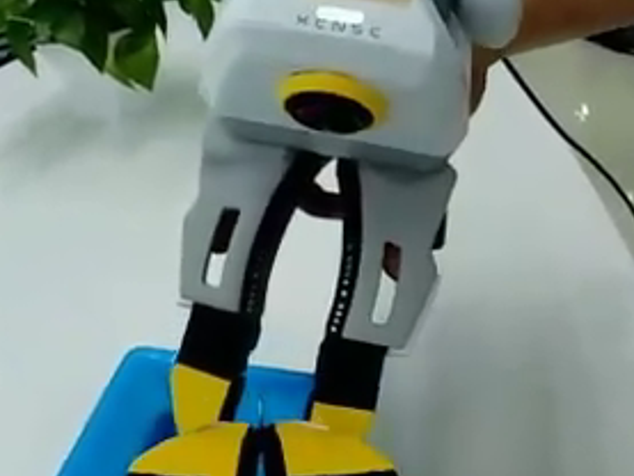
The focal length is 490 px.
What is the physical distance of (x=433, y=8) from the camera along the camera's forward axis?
4.03 inches

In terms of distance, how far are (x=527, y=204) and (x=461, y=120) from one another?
1.176ft

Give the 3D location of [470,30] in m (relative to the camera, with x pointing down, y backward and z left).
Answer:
(-0.055, -0.118, -0.043)

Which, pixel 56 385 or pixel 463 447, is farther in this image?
pixel 56 385

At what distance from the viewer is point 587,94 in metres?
3.06

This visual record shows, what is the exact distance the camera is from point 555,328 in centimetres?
31.0

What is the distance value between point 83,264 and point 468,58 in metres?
0.34

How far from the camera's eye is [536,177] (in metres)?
0.48

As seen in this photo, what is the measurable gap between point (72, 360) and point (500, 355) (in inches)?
11.03

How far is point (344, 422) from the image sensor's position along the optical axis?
5.94 inches

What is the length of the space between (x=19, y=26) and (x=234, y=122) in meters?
0.51

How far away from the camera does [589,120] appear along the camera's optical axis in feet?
8.79

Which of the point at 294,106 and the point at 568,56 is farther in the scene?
the point at 568,56

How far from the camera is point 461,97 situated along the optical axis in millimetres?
115

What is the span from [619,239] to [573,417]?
0.713ft

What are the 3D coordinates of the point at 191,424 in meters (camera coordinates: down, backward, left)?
(0.064, -0.152, 0.041)

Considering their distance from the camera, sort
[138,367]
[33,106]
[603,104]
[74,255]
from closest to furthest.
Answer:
[138,367]
[74,255]
[33,106]
[603,104]

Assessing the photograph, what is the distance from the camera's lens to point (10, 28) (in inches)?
18.30

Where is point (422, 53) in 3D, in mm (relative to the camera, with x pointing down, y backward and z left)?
(-39, -97, -23)

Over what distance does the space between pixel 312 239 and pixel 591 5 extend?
275 millimetres

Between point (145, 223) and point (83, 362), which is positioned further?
point (145, 223)

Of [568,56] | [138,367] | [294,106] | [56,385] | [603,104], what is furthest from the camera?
[568,56]

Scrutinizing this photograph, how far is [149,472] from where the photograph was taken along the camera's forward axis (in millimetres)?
81
